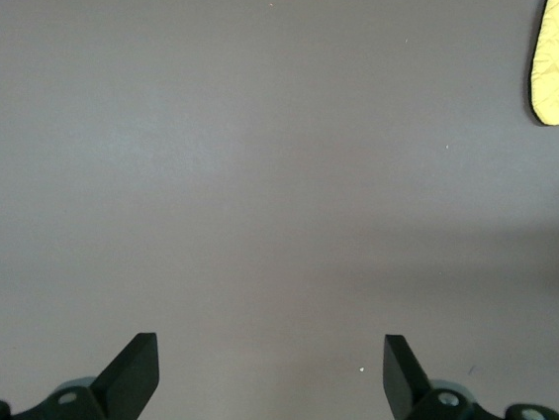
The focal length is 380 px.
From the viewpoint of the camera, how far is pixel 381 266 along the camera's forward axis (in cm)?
62.3

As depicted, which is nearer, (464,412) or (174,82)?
(464,412)

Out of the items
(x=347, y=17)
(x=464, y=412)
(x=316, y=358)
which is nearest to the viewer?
(x=464, y=412)

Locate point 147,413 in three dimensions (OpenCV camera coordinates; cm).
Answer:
(-22.3, 34.5, 65.2)

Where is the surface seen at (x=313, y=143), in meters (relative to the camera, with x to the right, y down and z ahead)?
(0.054, -0.106, 0.609)

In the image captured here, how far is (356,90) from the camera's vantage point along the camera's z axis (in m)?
0.602

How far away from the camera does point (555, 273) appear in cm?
61.9

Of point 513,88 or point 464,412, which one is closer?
point 464,412

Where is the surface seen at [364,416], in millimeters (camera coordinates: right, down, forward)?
(146, 353, 644)

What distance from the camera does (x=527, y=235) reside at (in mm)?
615

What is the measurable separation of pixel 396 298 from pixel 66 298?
54.3 centimetres

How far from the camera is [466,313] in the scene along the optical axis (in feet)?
2.057

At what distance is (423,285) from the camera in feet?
2.049

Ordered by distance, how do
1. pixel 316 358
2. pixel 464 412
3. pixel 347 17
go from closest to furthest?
pixel 464 412 → pixel 347 17 → pixel 316 358

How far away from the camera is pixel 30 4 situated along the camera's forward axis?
60.4 centimetres

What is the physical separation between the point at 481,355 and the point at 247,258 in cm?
42.8

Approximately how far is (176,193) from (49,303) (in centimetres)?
27.9

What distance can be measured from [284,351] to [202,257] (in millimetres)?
208

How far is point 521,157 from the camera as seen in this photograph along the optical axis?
60.5 centimetres

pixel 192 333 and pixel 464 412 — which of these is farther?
pixel 192 333

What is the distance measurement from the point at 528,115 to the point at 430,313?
35.9 cm

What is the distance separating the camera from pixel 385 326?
631 mm

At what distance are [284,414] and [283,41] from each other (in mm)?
613
